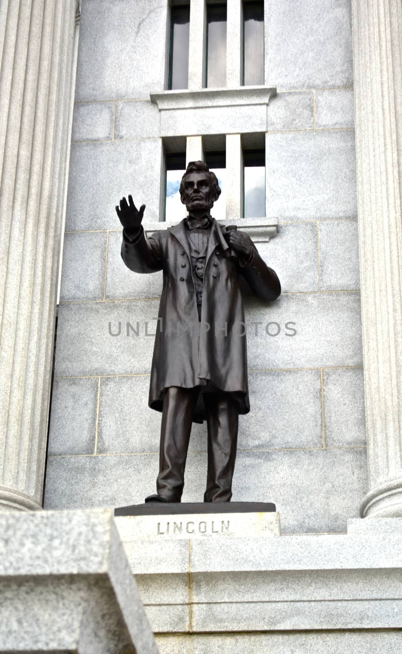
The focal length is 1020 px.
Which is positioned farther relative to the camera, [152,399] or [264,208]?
[264,208]

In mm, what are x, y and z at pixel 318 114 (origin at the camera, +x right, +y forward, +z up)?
(1287, 11086, 2317)

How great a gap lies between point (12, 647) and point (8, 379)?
5.51 metres

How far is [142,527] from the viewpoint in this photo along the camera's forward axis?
808cm

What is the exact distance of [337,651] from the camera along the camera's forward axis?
23.0ft

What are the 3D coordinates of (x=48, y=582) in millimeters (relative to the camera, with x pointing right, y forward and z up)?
(-566, 3758, -944)

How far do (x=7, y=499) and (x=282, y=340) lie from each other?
311cm

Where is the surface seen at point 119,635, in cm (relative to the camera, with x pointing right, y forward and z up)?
(-32, 402, -122)

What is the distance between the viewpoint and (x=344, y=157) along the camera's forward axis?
10.8 meters

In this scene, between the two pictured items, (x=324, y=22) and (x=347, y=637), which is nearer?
(x=347, y=637)

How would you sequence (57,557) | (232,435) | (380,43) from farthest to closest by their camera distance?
(380,43) → (232,435) → (57,557)

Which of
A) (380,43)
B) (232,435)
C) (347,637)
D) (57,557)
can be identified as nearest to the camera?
(57,557)

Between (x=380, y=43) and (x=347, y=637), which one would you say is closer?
(x=347, y=637)

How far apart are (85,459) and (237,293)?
217 centimetres

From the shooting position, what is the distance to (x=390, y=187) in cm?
970

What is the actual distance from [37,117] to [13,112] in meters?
0.29

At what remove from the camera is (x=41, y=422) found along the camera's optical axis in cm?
933

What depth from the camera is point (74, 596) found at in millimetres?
3793

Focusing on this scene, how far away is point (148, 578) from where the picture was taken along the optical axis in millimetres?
7363

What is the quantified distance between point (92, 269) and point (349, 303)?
8.85 ft

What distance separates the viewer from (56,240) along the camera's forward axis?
10211mm

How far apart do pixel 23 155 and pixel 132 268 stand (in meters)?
1.64

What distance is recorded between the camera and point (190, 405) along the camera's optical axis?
8914 millimetres
